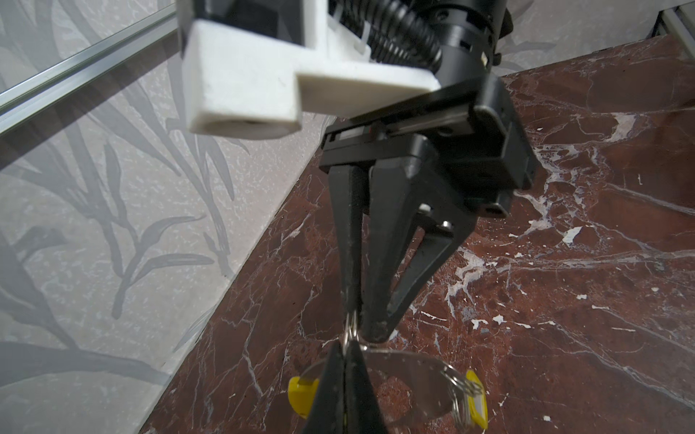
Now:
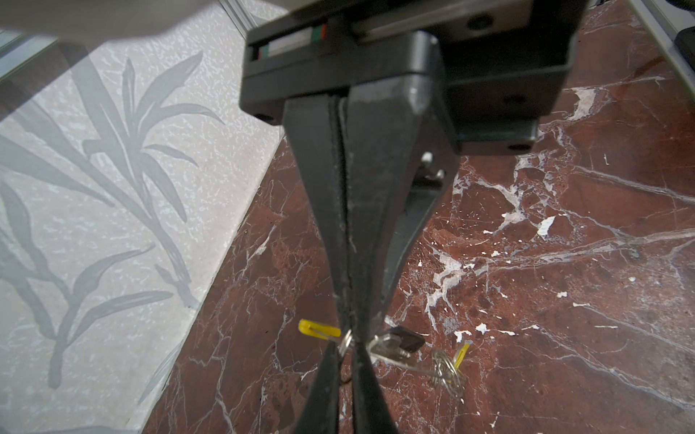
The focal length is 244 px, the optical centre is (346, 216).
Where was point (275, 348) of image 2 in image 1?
[301, 317]
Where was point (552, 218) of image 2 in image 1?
[578, 228]
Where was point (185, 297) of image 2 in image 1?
[223, 267]
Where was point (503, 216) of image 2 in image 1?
[530, 222]
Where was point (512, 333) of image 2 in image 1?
[528, 326]
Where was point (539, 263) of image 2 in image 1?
[562, 267]
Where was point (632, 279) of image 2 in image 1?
[655, 289]
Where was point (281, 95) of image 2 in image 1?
moved
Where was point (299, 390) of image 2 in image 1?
[320, 355]
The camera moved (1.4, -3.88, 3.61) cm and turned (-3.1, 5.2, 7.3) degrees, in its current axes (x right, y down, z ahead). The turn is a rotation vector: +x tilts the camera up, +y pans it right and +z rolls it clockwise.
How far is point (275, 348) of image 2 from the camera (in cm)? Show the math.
Match in image 1: (301, 317)
Lens distortion: small, but non-square pixels can throw off triangulation
Depth ≈ 35.8 cm
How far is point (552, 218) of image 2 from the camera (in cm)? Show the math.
Match in image 1: (578, 228)
Lens distortion: small
Corrected for the turn = (578, 228) rotated by (3.1, -5.2, -7.3) degrees = (538, 188)
Shift in y = 188 - 218 = -30 px
Pixels from centre = 188 - 216 = -28 px
Depth = (focal length × move down - pixels from centre × move ahead) / shift = (244 × (-3.88) - (-28) × 3.61) / (-30) = (-946.72 - (-101.08)) / (-30) = -845.64 / (-30) = 28.2 cm
